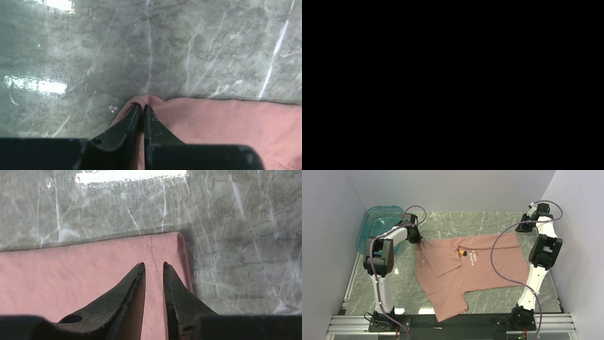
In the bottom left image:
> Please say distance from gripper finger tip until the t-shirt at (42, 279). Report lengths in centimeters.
14.3
